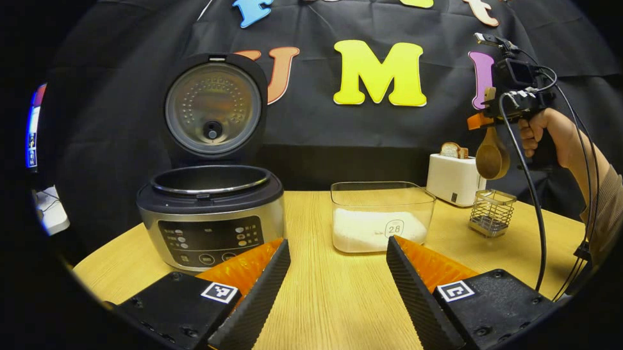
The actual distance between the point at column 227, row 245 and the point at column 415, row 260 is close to 186 mm.
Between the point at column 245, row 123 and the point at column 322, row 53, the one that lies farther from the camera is the point at column 322, row 53.
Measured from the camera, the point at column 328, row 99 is 640 mm away.
